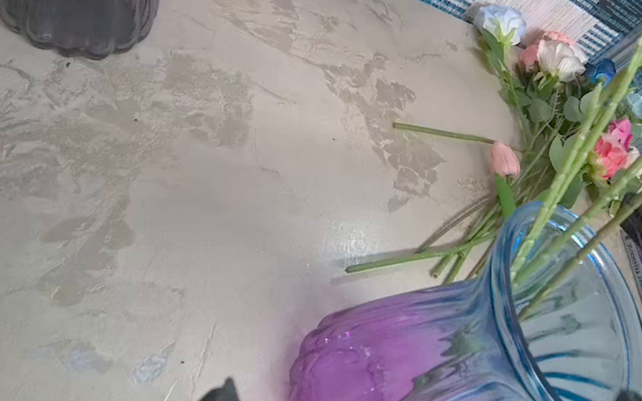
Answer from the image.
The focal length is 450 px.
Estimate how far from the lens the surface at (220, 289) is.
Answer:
35.9 cm.
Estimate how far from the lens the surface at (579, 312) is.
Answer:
21.5 cm.
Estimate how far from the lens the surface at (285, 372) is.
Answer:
35.4 cm.
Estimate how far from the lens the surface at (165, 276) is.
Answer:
34.8 cm.
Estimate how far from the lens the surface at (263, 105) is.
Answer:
44.4 cm.
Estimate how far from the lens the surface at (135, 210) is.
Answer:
35.8 cm.
